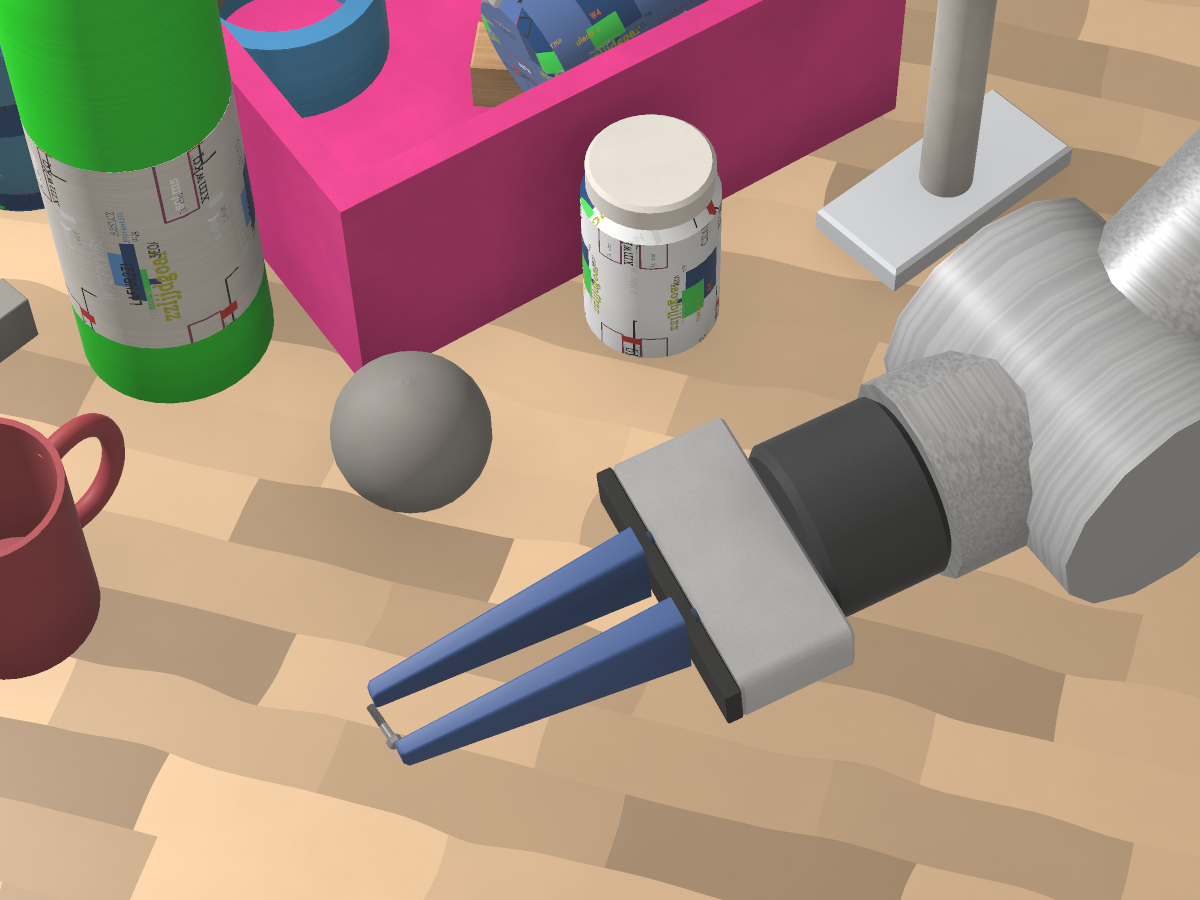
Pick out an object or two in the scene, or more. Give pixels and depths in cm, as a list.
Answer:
- bolt (383, 726): 92.2 cm
- mug (56, 550): 111.5 cm

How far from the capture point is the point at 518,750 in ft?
3.722

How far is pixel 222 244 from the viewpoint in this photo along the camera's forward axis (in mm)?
1180

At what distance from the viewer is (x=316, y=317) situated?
1.262m

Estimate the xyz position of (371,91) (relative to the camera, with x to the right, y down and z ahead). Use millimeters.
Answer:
(-112, -175, 1351)

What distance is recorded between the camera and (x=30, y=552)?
1100 mm

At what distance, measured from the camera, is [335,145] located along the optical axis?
1330 millimetres

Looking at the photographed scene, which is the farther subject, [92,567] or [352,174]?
[352,174]

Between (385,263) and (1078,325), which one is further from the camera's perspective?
(385,263)

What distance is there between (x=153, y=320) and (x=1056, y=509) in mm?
447

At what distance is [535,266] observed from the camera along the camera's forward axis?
1.258m

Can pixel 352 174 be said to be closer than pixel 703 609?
No

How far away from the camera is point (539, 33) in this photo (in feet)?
4.083

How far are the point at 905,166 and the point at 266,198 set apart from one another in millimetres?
300

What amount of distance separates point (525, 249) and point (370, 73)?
16.0cm

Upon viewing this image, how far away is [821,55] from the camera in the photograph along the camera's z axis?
1274 mm

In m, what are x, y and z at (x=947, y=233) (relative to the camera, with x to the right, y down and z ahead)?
(0.160, -0.100, 1.275)

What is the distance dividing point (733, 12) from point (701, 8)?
1.4cm
